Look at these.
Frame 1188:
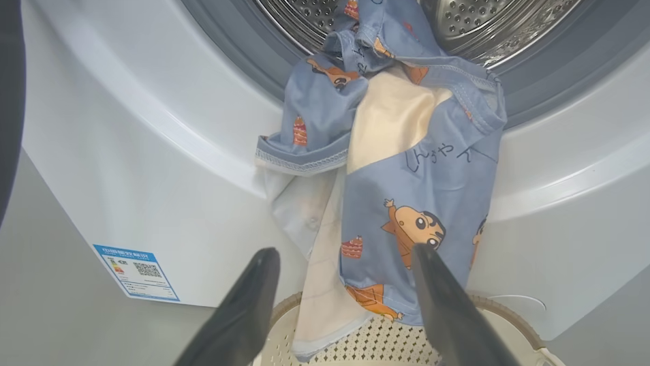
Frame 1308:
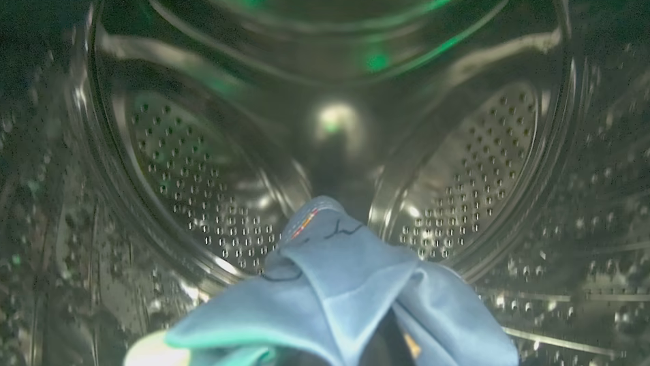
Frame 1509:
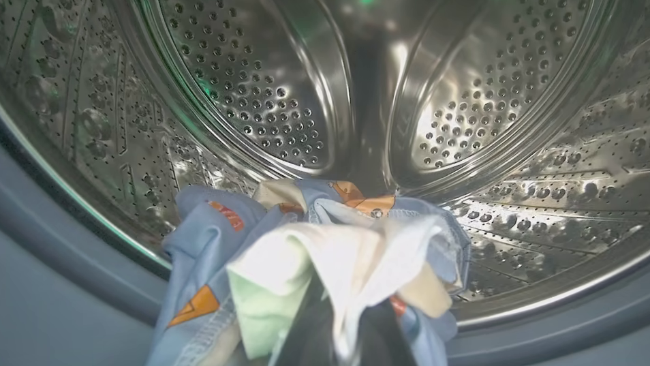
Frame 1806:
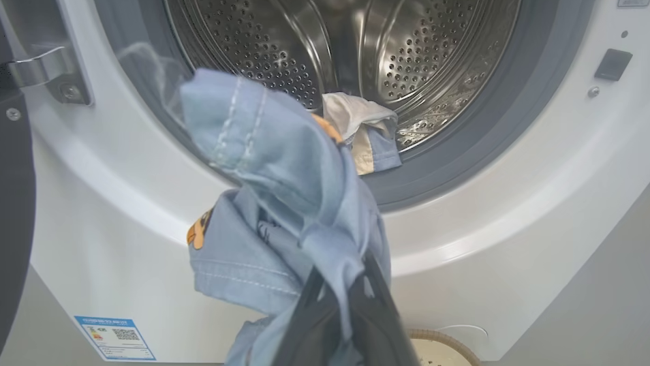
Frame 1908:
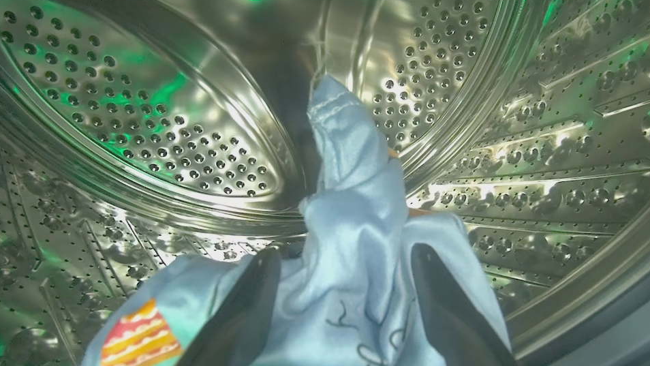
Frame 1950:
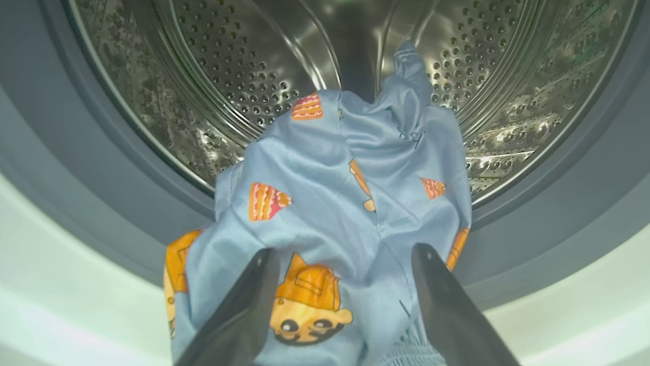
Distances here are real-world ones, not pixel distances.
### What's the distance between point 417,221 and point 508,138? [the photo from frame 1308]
5.5 inches

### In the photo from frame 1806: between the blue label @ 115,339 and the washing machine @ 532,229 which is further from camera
the blue label

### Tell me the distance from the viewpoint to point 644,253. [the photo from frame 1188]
10.8 inches

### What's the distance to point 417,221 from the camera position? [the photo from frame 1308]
15.4 inches

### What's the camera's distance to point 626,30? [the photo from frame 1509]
11.7 inches

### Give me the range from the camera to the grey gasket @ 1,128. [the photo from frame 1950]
5.3 inches

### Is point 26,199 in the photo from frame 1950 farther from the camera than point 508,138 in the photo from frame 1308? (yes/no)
no

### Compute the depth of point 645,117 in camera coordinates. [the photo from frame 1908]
8.1 inches

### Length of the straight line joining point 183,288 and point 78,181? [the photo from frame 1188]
6.6 inches

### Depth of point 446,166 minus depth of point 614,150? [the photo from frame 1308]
3.6 inches

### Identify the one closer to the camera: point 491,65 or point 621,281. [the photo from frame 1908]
point 621,281

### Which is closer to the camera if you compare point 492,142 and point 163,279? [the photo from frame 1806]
point 492,142

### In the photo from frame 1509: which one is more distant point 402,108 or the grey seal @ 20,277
point 402,108

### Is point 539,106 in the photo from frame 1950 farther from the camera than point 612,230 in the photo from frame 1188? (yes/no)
yes

